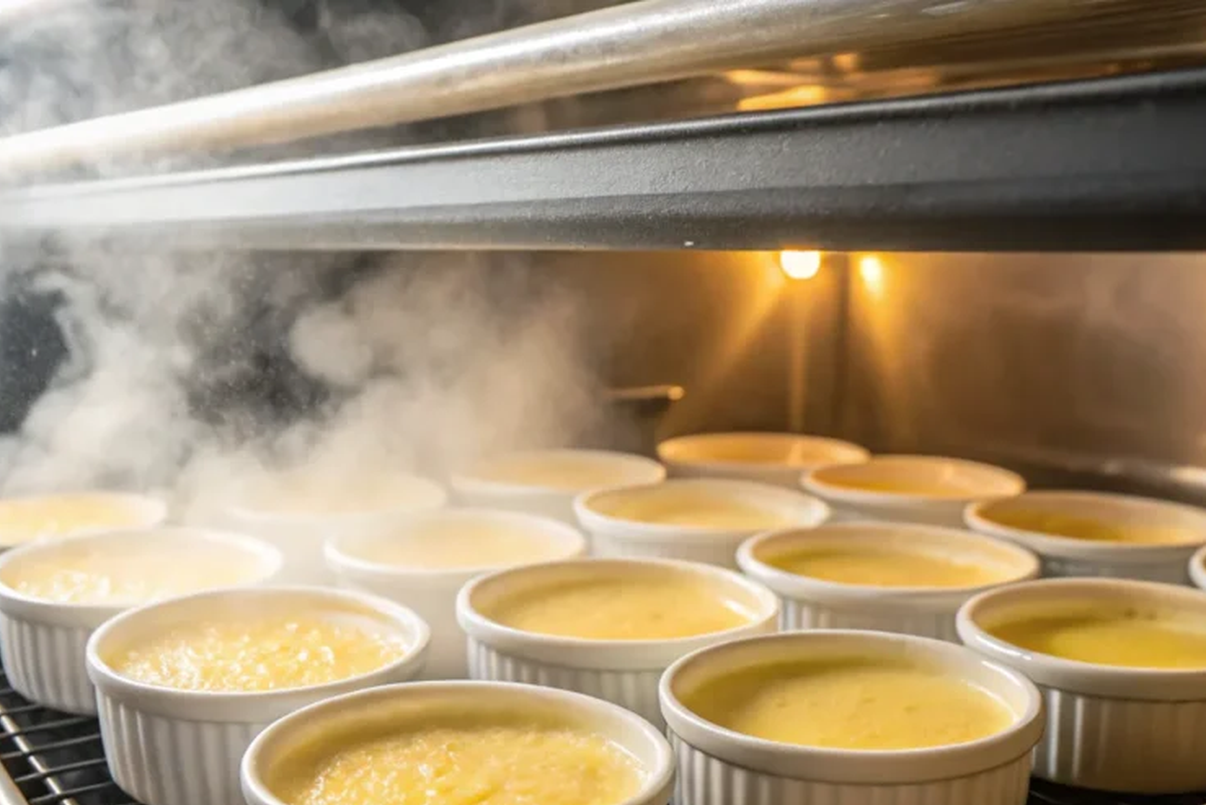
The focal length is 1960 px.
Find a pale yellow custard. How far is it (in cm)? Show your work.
Location: (461, 774)
Endpoints: (270, 784), (638, 768)
Size in the image = sqrt((638 - 270)**2 + (784 - 768)**2) = 368 px
Real size ~ 8.3 cm
Distance = focal length * real size / size in the image = 1960 * 8.3 / 368 = 44.2 cm
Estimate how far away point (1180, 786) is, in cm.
48.1
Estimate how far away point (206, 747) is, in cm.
47.7
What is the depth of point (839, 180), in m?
0.319
